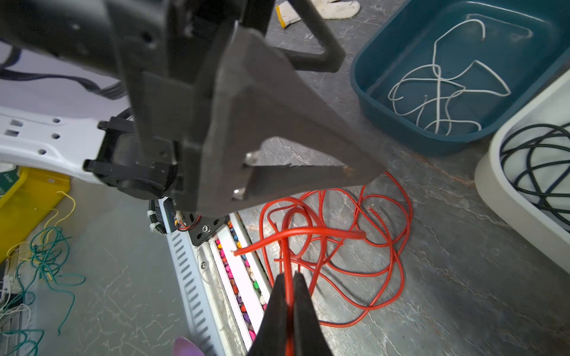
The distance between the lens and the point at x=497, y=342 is 18.2 cm.
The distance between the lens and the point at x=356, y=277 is 23.5 cm.
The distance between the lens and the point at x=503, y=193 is 16.9 cm.
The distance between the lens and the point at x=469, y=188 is 22.4 cm.
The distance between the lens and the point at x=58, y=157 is 20.2 cm.
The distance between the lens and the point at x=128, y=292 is 33.9 cm.
